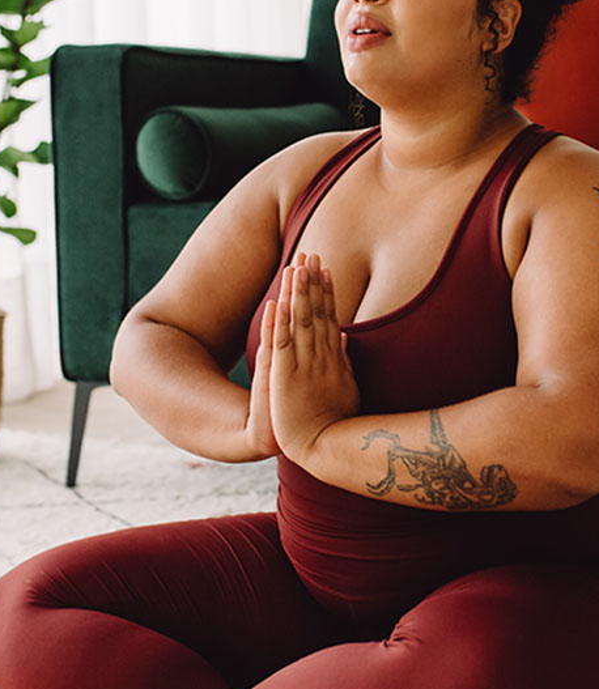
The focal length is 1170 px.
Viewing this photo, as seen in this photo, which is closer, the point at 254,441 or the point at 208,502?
the point at 254,441

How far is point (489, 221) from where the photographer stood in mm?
936

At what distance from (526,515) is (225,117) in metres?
1.34

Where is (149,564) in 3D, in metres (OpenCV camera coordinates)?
(-0.14, 0.20, 1.09)

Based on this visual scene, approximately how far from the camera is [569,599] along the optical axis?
2.87ft

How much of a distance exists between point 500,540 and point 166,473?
1.37 m

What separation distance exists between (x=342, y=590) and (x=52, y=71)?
4.70ft

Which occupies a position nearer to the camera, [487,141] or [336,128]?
[487,141]

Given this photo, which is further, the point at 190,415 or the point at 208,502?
the point at 208,502

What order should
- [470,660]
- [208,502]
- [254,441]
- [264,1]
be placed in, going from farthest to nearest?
[264,1]
[208,502]
[254,441]
[470,660]

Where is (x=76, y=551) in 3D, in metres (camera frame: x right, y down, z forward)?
(-0.21, 0.19, 1.10)

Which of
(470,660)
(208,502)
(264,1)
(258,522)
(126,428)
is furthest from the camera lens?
(264,1)

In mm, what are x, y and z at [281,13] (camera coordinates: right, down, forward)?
(-54, -1011, 3568)

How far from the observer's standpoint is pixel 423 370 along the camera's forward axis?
92cm

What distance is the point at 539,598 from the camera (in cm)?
86

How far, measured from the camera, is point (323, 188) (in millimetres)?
1108

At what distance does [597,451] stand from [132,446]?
68.5 inches

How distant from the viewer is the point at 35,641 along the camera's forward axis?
1.00 meters

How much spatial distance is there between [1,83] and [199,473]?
4.18 feet

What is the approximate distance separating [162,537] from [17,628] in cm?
17

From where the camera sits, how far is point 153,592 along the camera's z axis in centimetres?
107

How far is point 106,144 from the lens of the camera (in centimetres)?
213

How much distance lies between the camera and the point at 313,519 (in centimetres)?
101
